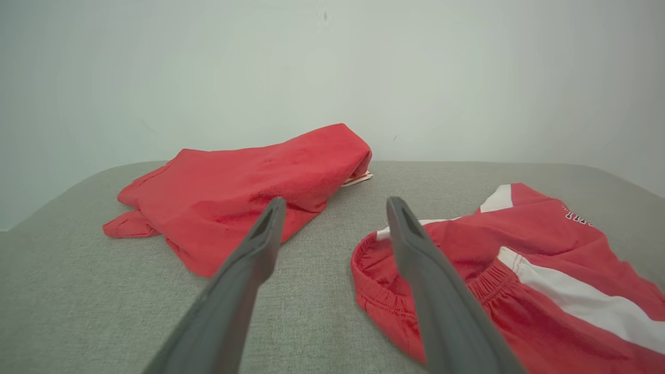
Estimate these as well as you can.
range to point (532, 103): 632mm.
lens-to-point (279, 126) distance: 612mm.
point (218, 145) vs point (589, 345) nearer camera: Point (589, 345).
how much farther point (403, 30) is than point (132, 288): 316mm.
